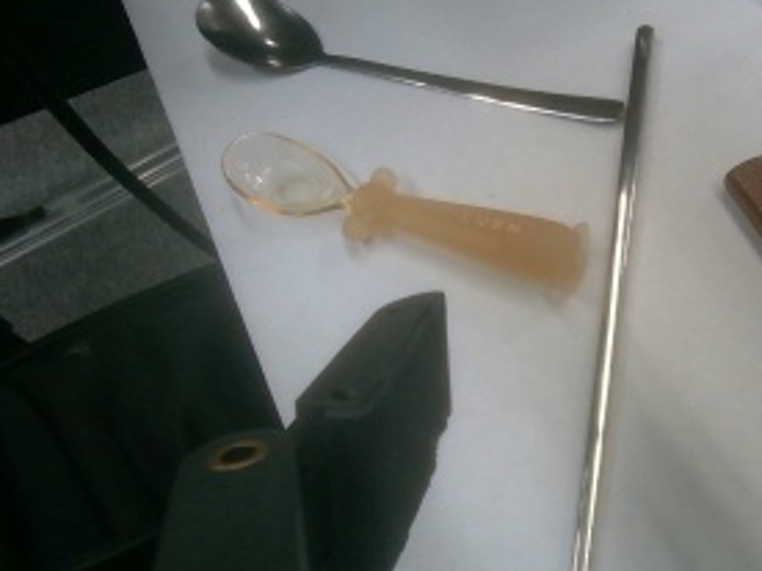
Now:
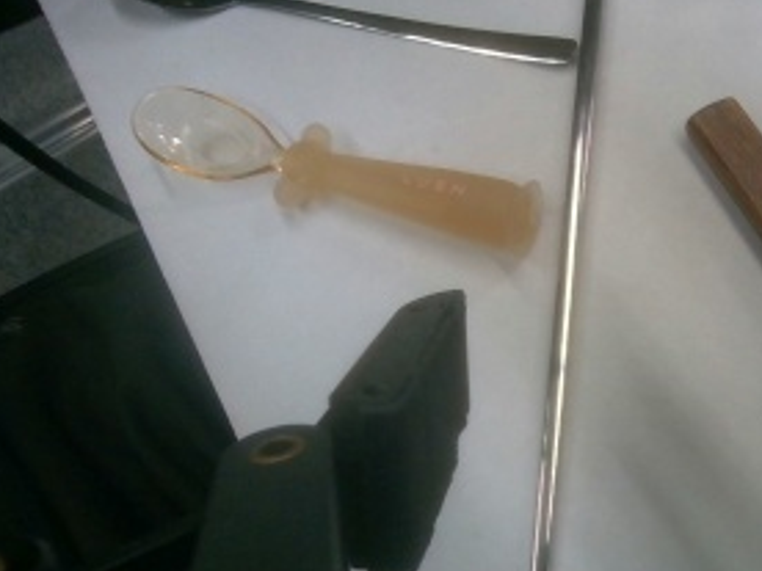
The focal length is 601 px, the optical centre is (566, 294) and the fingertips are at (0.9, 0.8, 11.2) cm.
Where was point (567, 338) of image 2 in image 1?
[610, 370]
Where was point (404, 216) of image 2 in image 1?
[461, 252]
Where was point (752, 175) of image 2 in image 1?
out of view
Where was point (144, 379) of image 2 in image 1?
[204, 399]
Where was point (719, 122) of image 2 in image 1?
[756, 177]
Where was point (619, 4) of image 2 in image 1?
[664, 71]
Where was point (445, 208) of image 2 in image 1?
[499, 245]
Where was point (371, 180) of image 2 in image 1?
[432, 218]
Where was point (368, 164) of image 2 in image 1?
[430, 204]
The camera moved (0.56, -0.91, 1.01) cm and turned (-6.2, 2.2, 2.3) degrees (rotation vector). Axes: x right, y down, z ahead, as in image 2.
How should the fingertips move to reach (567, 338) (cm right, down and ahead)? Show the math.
In image 1: (610, 370)
Lens distortion: small
With the camera's turn undone = (610, 370) rotated by (6.2, -2.2, -2.3) degrees = (588, 303)
Shift in y = 303 - 338 = -35 px
Pixels from centre = 303 - 294 = 9 px
Depth = (focal length · move down - pixels from centre · move ahead) / shift = (601 · (-0.91) - 9 · 1.01) / (-35) = (-546.91 - 9.09) / (-35) = -556 / (-35) = 15.9 cm
Right of the camera = (x - centre x) · depth / focal length = (567 - 566) · 15.9 / 601 = 0.0 cm
Down from the camera = (y - centre y) · depth / focal length = (338 - 294) · 15.9 / 601 = 1.2 cm
From the fingertips = (right, down, depth) - fingertips = (0.0, 1.2, 15.9) - (0.9, 0.8, 11.2) = (-0.9, 0.4, 4.7) cm
Would closing now pinch that exact spot? no
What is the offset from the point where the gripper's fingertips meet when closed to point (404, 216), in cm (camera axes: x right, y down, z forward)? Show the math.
In image 1: (461, 252)
Lens distortion: small
With the camera's turn undone = (461, 252) rotated by (6.2, -2.2, -2.3) degrees = (433, 190)
Shift in x = 433 - 404 = 29 px
Pixels from centre = 433 - 566 = -133 px
Depth = (focal length · move right - pixels from centre · move ahead) / shift = (601 · 0.56 - (-133) · 1.01) / 29 = (336.56 - (-134.33)) / 29 = 470.89 / 29 = 16.2 cm
Right of the camera = (x - centre x) · depth / focal length = (404 - 566) · 16.2 / 601 = -4.4 cm
Down from the camera = (y - centre y) · depth / focal length = (216 - 294) · 16.2 / 601 = -2.1 cm
From the fingertips = (right, down, depth) - fingertips = (-4.4, -2.1, 16.2) - (0.9, 0.8, 11.2) = (-5.3, -2.9, 5.0) cm
Would closing now pinch that exact spot? no
